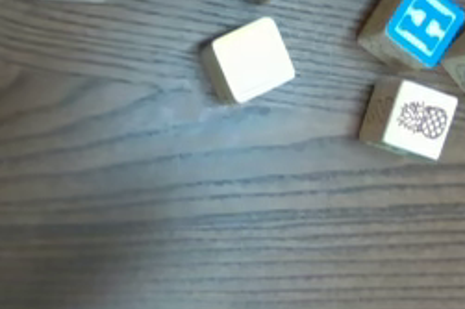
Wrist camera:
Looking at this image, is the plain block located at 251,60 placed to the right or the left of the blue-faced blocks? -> left
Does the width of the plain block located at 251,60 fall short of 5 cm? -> yes
